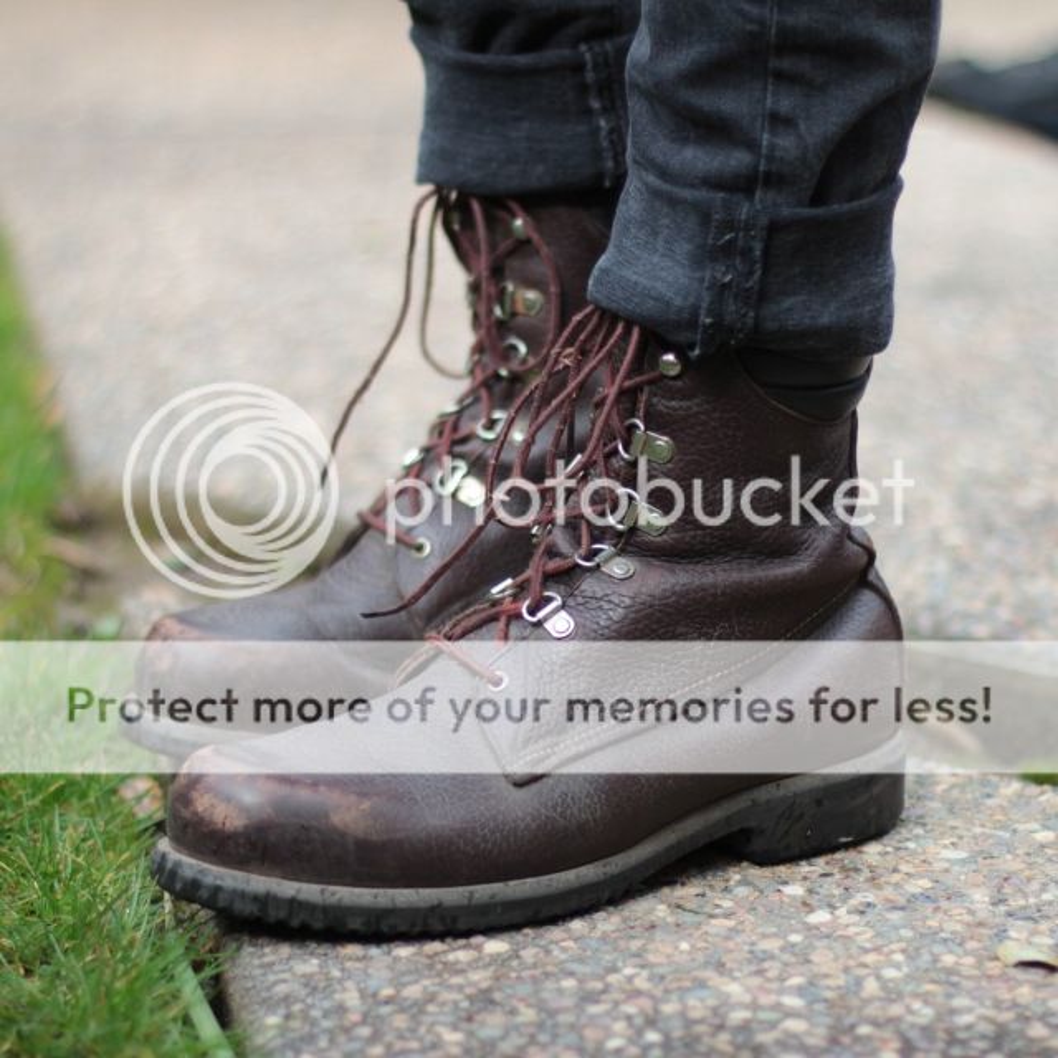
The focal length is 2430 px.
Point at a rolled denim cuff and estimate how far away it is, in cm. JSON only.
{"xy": [751, 271], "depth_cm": 96.0}
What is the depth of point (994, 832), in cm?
108.6
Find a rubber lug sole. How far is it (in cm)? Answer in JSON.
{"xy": [576, 890], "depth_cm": 99.8}
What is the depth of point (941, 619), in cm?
130.8
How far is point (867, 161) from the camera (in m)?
0.965
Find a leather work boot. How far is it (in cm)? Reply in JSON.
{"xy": [564, 615], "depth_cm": 101.4}
